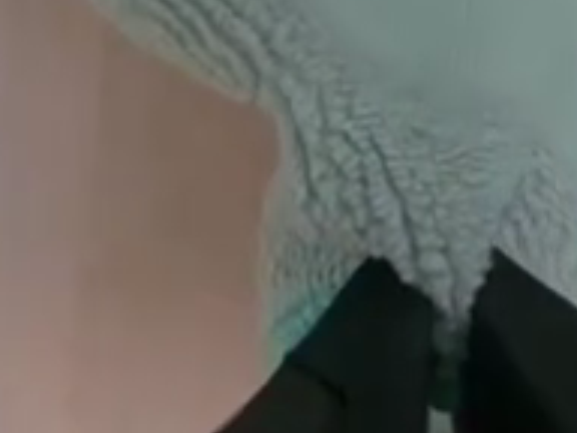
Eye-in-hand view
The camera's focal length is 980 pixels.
Query: Looking at this photo, what's the depth of the point at (40, 181)? Roughly is fine. Answer in a sentence.
Result: The distance between the lens and the point at (40, 181) is 23 centimetres.
Query: Check if the point at (515, 25) is closer to camera than the point at (380, 311). Reply YES or NO.
Result: NO
Query: Depth reading at the point at (335, 371)? Roughly is fine. Answer in a sentence.
Result: From where the picture was taken, the point at (335, 371) is about 7 centimetres away.
Query: Figure out whether the point at (118, 266) or the point at (356, 296) is nearer the camera. Answer in a sentence.
Result: Between the point at (356, 296) and the point at (118, 266), the one that comes first in depth is the point at (356, 296).
